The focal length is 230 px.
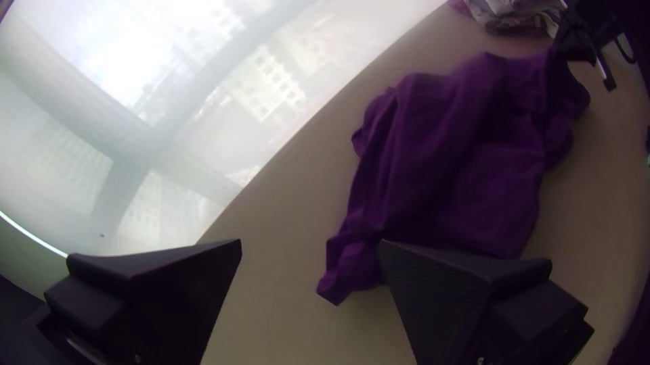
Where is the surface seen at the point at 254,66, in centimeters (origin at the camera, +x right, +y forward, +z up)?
(-14.3, 54.5, 31.7)

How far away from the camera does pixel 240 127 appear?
2.041ft

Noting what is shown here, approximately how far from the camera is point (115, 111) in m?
0.41

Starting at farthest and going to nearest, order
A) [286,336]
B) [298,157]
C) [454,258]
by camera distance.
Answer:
[298,157], [286,336], [454,258]

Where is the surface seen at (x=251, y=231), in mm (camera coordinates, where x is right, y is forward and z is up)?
(-106, 422, -83)

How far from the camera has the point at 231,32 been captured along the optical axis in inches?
18.23

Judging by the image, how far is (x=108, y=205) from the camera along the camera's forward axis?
0.52 m

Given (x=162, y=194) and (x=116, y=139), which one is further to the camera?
(x=162, y=194)

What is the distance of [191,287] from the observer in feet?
0.21

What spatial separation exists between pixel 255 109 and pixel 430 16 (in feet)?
1.83

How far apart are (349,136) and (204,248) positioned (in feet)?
1.16

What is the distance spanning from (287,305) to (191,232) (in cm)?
55.8

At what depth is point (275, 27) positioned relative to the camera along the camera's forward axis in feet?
1.65

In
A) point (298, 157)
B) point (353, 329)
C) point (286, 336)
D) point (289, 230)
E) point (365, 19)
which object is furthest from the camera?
point (365, 19)

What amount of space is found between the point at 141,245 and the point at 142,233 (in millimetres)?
59

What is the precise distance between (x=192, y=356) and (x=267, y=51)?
63.8 centimetres

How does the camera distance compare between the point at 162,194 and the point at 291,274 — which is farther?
the point at 162,194

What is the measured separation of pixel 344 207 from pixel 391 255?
0.794ft

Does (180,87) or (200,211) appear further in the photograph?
(200,211)

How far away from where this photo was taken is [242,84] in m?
0.56

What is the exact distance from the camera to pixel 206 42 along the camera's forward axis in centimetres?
44.8

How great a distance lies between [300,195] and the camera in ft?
1.30

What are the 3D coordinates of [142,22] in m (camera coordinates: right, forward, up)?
(-0.385, 0.332, 0.381)
